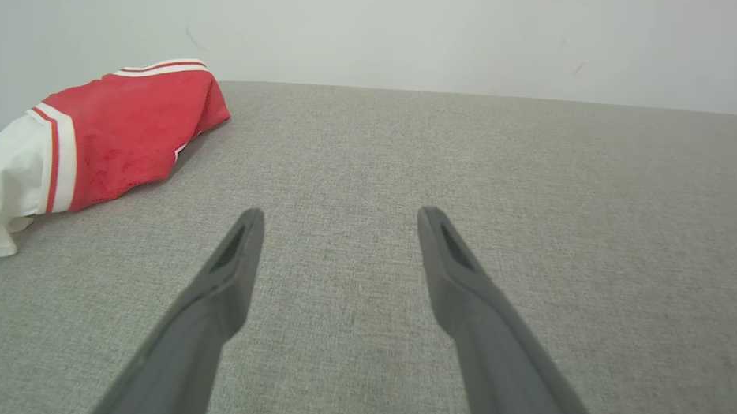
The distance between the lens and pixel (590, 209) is 27 centimeters.
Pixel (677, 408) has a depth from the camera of 17 centimeters.
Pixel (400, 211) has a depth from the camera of 26 centimeters.
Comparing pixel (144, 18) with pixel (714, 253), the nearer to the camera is pixel (714, 253).
